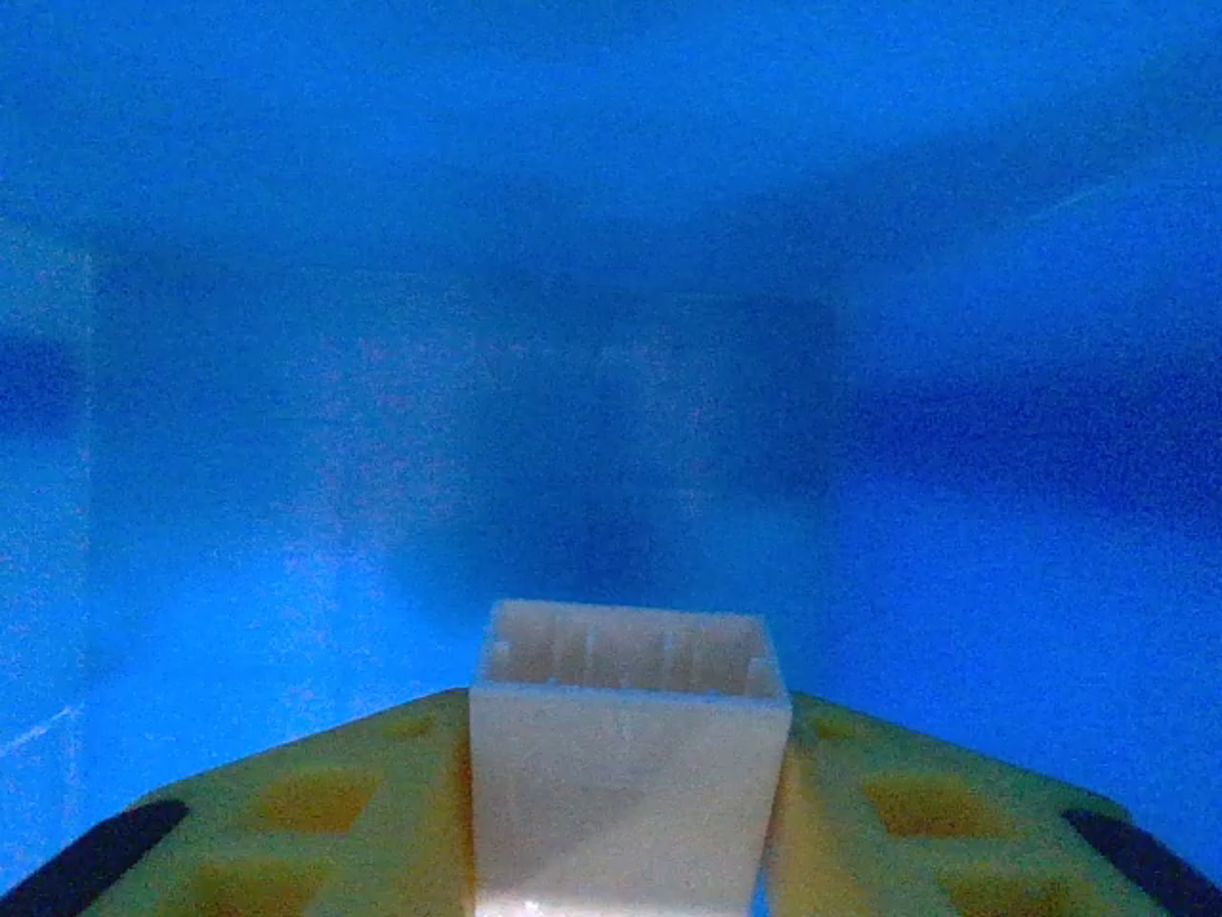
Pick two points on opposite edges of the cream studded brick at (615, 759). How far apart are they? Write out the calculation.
Real size: about 3.3 cm
Edges: (470, 759), (781, 759)
Size in pixels = 781 - 470 = 311 px
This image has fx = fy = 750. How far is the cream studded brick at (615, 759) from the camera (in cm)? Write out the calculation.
Distance = focal length * real size / size in pixels = 750 * 3.3 / 311 = 8.0 cm
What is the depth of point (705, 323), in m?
0.128
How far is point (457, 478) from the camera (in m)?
0.126
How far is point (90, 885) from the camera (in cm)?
5.3
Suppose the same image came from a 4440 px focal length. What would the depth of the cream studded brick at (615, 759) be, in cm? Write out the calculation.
Distance = focal length * real size / size in pixels = 4440 * 3.3 / 311 = 47.1 cm
